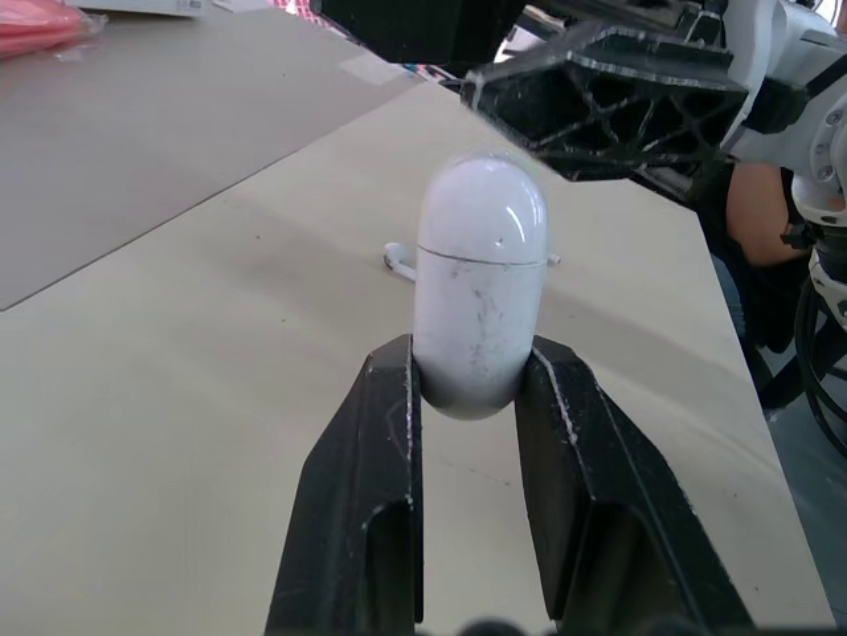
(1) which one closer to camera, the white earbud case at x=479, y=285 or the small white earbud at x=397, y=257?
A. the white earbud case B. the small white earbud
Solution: A
